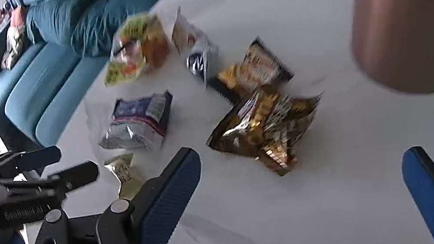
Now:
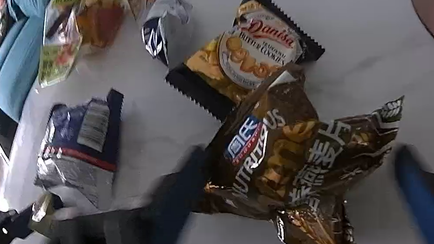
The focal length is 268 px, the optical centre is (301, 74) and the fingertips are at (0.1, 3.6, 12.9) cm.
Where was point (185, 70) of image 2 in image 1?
[217, 80]
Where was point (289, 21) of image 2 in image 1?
[274, 58]
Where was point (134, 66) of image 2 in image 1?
[178, 80]
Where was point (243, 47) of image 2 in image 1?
[249, 69]
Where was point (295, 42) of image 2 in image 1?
[275, 68]
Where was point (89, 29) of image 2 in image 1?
[147, 55]
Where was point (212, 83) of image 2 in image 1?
[231, 87]
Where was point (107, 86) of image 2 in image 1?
[163, 89]
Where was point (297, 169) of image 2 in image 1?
[269, 114]
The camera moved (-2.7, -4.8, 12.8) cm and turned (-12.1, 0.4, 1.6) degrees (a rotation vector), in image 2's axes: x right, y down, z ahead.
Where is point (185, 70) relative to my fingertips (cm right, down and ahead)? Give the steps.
In image 1: (217, 80)
Lens distortion: small
Without the rotation = (217, 80) rotated by (12.1, -0.4, -1.6) degrees = (213, 25)
Shift in y = 25 - 70 = -45 px
Pixels from centre = 25 - 74 = -49 px
Depth = (focal length * move down - pixels from centre * move ahead) / shift = (268 * (-4.8) - (-49) * 12.8) / (-45) = (-1286.4 - (-627.2)) / (-45) = -659.2 / (-45) = 14.6 cm
Right of the camera ≈ -6.8 cm
Down from the camera ≈ -0.2 cm
From the fingertips = (right, down, depth) - fingertips = (-6.8, -0.2, 14.6) - (0.1, 3.6, 12.9) = (-6.9, -3.8, 1.7) cm
Between the fingers? no
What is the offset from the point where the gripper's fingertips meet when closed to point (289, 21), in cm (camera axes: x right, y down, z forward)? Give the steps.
In image 1: (274, 58)
Lens distortion: small
Without the rotation = (274, 58) rotated by (12.1, -0.4, -1.6) degrees = (270, 0)
Shift in y = 0 - 21 = -21 px
Pixels from centre = 0 - 74 = -74 px
Depth = (focal length * move down - pixels from centre * move ahead) / shift = (268 * (-4.8) - (-74) * 12.8) / (-21) = (-1286.4 - (-947.2)) / (-21) = -339.2 / (-21) = 16.2 cm
Right of the camera = (x - centre x) * depth / focal length = (289 - 301) * 16.2 / 268 = -0.7 cm
Down from the camera = (y - centre y) * depth / focal length = (21 - 74) * 16.2 / 268 = -3.2 cm
From the fingertips = (right, down, depth) - fingertips = (-0.7, -3.2, 16.2) - (0.1, 3.6, 12.9) = (-0.8, -6.8, 3.3) cm
Between the fingers? no
